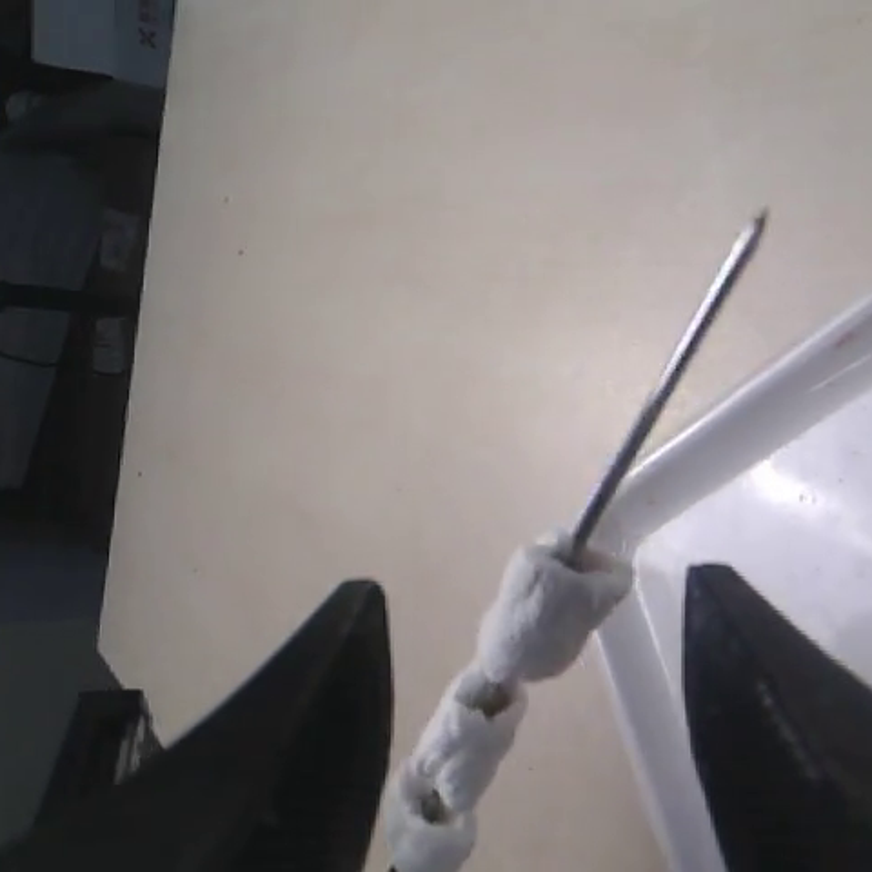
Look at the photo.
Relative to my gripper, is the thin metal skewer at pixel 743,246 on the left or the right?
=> right
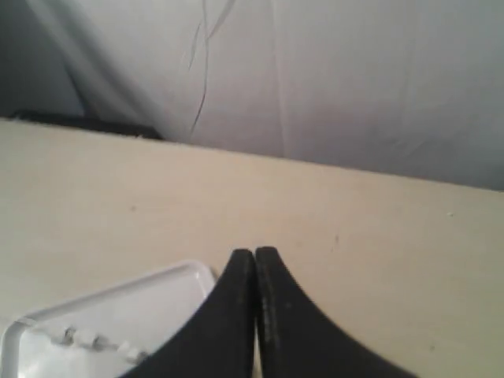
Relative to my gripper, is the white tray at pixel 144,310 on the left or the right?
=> left
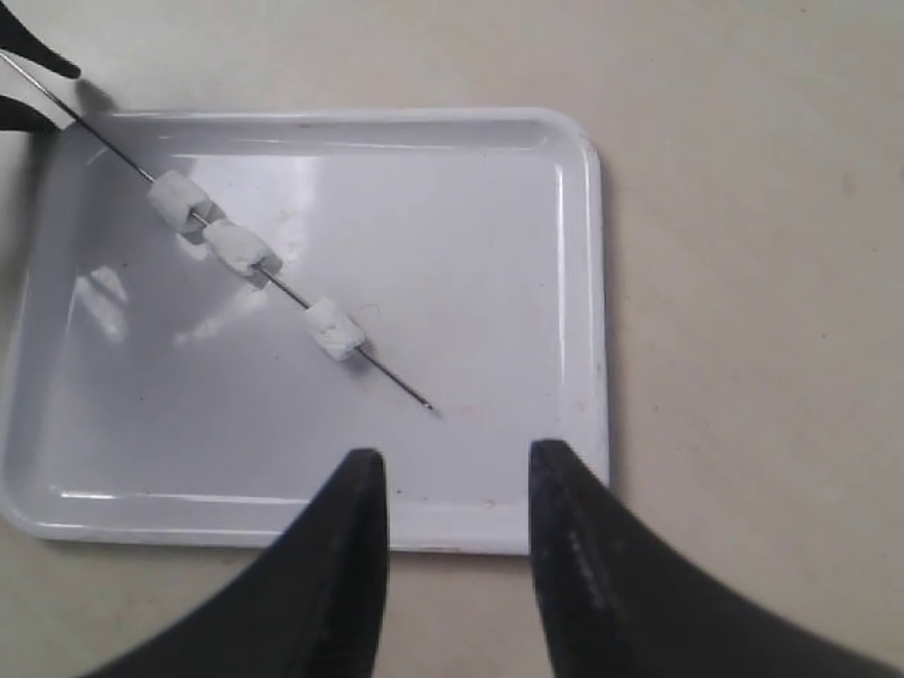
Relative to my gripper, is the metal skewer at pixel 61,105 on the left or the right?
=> left
